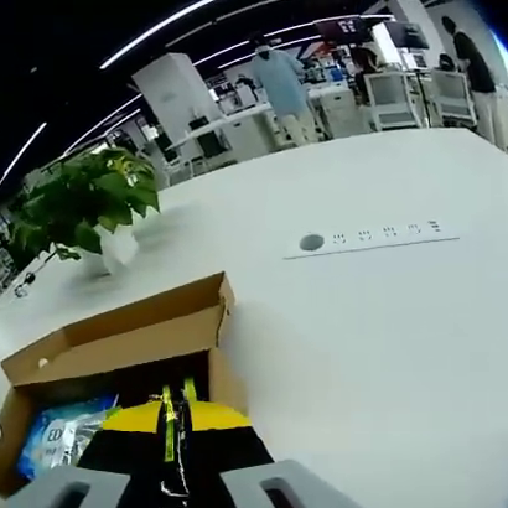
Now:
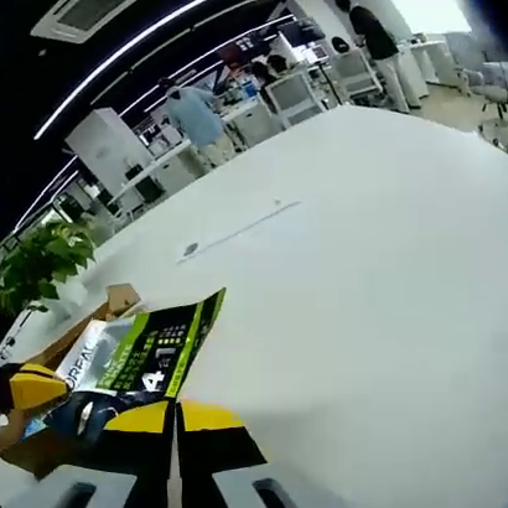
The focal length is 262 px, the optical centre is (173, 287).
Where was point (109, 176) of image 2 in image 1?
[171, 122]
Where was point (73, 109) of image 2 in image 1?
[147, 47]
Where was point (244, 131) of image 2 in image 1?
[329, 113]
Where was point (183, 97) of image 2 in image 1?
[272, 59]
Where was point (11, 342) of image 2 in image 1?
[30, 279]
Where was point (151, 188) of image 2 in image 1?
[214, 144]
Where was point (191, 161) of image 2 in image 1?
[264, 126]
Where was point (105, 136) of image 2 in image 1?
[175, 82]
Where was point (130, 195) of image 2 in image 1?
[191, 145]
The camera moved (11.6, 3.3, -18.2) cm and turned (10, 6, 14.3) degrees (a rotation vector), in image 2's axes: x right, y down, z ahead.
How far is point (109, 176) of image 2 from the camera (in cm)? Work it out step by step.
Match in image 1: (171, 122)
Lens distortion: too large to triangulate
Depth by eye ~ 530.1 cm
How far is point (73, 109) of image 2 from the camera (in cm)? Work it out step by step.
Match in image 1: (147, 47)
Lens distortion: too large to triangulate
Depth by eye ~ 401.1 cm
